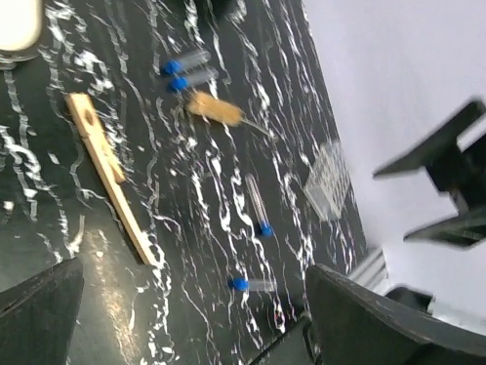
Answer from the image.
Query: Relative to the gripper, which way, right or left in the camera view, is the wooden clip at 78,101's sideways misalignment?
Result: Left
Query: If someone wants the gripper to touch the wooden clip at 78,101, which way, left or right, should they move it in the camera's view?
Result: Left
